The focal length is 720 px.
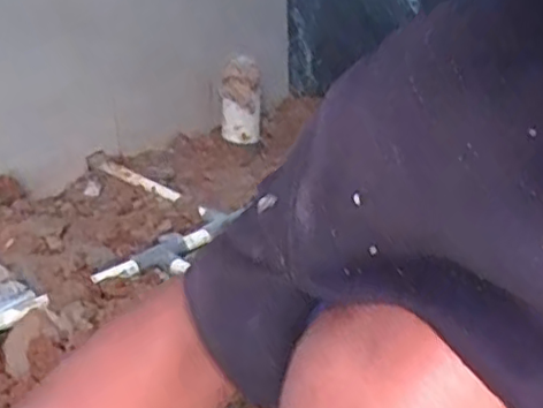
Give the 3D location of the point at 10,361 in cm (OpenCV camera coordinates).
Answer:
(-34.3, 20.7, 93.9)

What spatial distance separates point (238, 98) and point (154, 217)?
441mm

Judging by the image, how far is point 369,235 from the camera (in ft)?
0.85

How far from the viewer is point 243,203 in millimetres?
1395

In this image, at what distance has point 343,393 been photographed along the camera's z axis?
245mm

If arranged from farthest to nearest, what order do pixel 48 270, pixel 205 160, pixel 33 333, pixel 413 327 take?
pixel 205 160
pixel 48 270
pixel 33 333
pixel 413 327

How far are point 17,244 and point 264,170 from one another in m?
0.62

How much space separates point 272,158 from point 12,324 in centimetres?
79.2

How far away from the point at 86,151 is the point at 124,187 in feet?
0.87

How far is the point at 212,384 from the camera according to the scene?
436mm

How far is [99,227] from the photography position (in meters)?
1.32

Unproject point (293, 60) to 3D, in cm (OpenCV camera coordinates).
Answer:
(6.1, -38.9, 194.3)

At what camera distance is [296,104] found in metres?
1.98

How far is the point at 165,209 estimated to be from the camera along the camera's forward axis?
1329 mm

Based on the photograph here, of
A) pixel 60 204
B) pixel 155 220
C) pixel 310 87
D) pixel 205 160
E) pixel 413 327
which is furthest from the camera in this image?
pixel 310 87

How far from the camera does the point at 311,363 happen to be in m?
0.26

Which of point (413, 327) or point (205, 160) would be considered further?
point (205, 160)

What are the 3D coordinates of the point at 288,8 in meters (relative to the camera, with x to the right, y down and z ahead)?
(0.044, -0.513, 1.882)

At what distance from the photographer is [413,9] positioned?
159.4 cm

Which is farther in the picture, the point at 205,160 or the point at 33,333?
the point at 205,160

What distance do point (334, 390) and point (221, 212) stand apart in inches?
43.00

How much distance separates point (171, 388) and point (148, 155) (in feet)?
4.15

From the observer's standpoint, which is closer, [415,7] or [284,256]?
[284,256]
